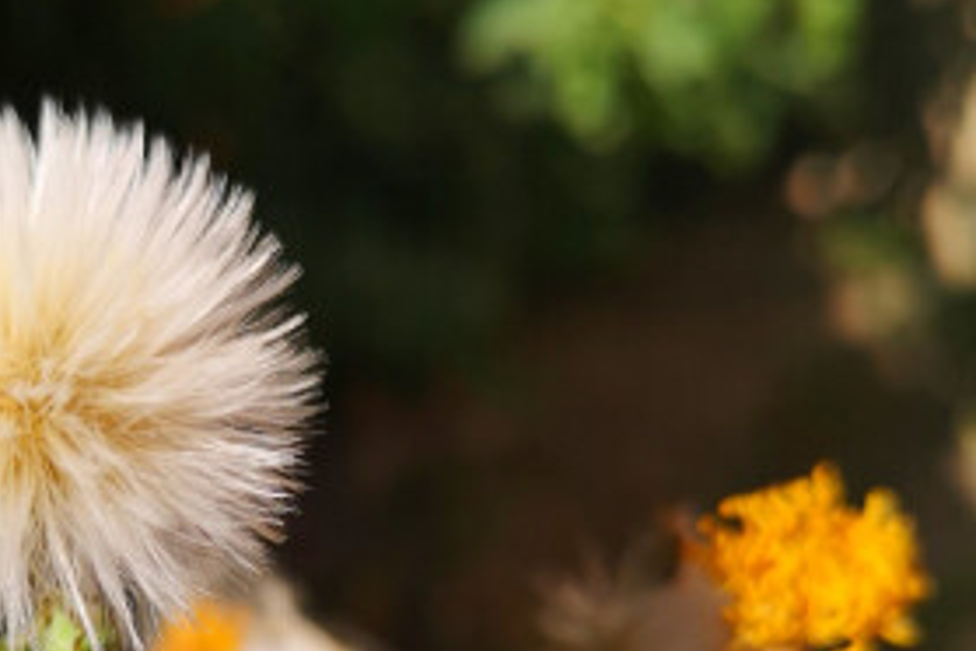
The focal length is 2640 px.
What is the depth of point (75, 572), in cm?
10.6
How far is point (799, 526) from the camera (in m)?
0.117
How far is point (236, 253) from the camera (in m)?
0.107
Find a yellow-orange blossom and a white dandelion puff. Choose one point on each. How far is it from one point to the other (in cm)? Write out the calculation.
Yellow-orange blossom: at (813, 572), depth ≈ 11.6 cm
White dandelion puff: at (5, 379), depth ≈ 10.7 cm
Difference across the image ≈ 3.5 cm
Depth difference = 11.6 - 10.7 = 0.9 cm
Distance = √(difference across the image² + depth difference²) = √(3.5² + 0.9²) = 3.6 cm
